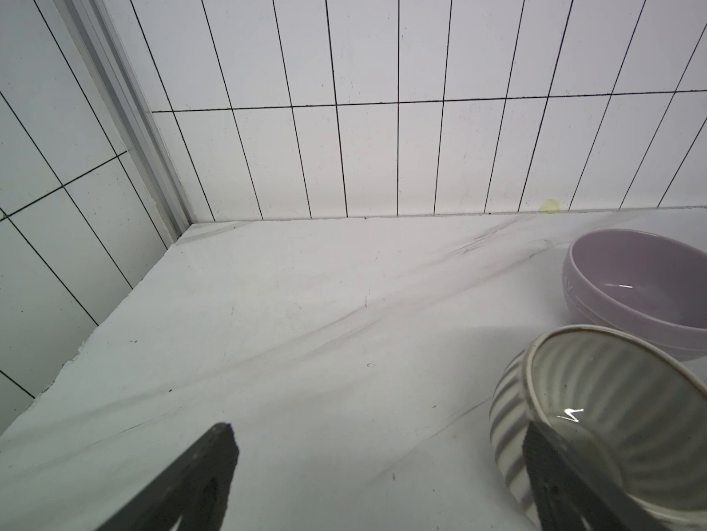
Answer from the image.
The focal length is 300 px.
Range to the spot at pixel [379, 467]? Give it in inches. Roughly 7.2 inches.
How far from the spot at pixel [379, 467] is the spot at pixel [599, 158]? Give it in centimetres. Estimated: 45.7 centimetres.
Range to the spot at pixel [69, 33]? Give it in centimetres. Estimated at 33.9 centimetres.
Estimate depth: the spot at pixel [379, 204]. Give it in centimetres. Estimated at 44.8 centimetres.
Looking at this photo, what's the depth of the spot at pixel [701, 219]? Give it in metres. Looks like 0.358 metres.
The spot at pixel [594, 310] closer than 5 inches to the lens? No
